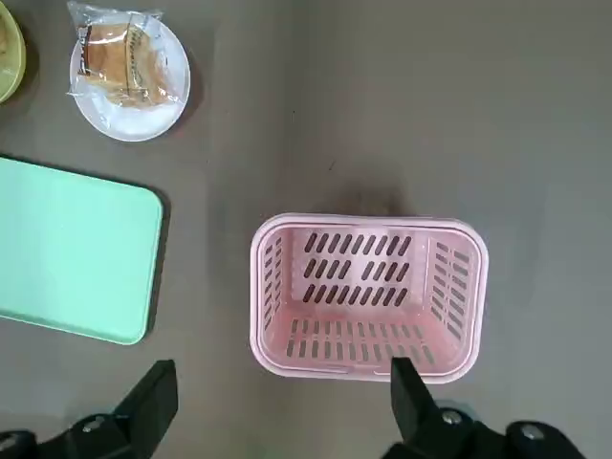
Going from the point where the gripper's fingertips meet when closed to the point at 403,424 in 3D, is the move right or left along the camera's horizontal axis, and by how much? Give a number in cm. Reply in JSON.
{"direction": "right", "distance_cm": 4.0}

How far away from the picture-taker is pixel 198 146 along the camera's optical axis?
0.571 metres

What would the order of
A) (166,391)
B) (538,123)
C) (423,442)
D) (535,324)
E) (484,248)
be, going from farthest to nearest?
1. (535,324)
2. (538,123)
3. (484,248)
4. (166,391)
5. (423,442)

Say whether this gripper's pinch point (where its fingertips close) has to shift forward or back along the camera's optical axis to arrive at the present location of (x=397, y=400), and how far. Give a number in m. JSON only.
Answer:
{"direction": "back", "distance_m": 0.028}

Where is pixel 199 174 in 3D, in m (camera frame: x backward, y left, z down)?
(-0.577, 0.168, -0.089)

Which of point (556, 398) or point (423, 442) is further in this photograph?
point (556, 398)

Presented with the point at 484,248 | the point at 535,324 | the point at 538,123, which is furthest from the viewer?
the point at 535,324

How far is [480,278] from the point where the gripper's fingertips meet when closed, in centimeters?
34.6

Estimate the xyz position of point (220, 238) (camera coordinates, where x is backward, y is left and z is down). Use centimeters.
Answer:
(-59.0, 13.8, 1.2)

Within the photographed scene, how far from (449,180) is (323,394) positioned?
0.402 metres

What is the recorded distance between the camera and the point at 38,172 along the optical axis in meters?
0.588

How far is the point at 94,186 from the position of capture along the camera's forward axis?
58.6 centimetres

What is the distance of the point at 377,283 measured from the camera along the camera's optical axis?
58.6cm

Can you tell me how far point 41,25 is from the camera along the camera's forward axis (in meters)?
0.560

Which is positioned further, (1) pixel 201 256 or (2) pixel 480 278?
(1) pixel 201 256

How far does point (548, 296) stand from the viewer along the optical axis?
0.572 meters

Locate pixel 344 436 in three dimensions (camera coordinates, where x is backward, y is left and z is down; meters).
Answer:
(-0.626, -0.064, 0.350)

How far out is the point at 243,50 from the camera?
1.793 ft

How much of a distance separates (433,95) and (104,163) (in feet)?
1.693

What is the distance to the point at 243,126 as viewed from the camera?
563 millimetres

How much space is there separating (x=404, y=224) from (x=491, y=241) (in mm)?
223

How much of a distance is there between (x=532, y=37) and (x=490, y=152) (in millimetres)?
166

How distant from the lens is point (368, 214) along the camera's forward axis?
571 mm

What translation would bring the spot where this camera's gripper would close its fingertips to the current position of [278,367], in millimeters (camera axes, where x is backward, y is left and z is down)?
(-297, 26, 113)

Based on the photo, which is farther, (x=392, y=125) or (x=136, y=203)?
(x=136, y=203)

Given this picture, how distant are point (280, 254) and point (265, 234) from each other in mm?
131

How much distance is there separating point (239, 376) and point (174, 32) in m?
0.554
